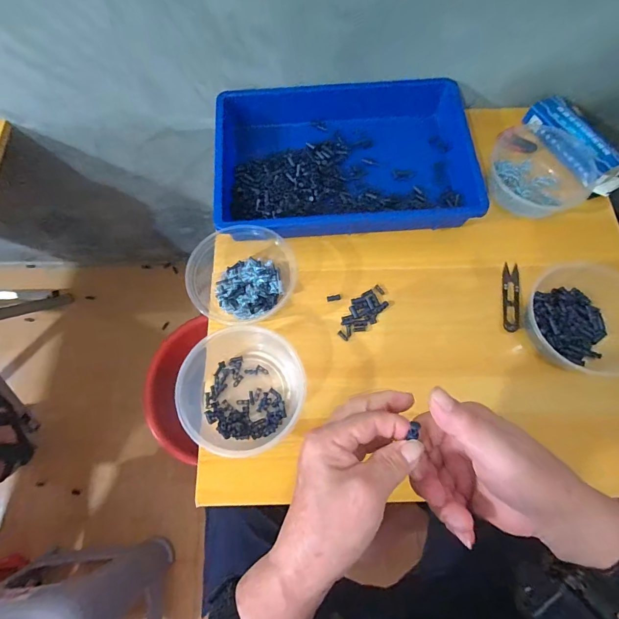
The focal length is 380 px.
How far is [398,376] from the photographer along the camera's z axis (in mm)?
484

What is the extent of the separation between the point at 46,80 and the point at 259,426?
0.636m

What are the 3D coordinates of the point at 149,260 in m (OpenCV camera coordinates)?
(-0.480, -0.148, 1.136)

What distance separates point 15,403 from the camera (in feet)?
2.938

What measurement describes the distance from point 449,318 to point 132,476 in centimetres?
86.2

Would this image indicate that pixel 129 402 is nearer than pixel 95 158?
No

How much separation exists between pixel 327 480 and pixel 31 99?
30.24 inches

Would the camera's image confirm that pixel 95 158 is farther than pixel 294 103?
Yes

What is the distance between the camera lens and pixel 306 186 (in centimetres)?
56.6

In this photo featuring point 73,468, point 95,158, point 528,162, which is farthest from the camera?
point 73,468

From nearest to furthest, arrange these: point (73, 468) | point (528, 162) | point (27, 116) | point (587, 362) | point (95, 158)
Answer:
point (587, 362) → point (528, 162) → point (27, 116) → point (95, 158) → point (73, 468)

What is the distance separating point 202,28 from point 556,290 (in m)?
0.600

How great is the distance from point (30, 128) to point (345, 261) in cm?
62.5

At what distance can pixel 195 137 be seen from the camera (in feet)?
2.290

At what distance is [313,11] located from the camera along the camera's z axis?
21.08 inches

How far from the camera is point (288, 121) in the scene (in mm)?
606

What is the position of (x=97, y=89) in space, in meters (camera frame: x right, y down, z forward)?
(-0.348, -0.361, 0.622)

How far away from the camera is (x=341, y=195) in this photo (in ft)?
1.862

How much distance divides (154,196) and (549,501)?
891 millimetres

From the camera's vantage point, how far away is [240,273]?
1.729 ft

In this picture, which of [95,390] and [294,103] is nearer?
[294,103]

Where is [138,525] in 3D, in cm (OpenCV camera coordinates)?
(-40.7, 51.5, 90.4)

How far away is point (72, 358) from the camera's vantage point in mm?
1076
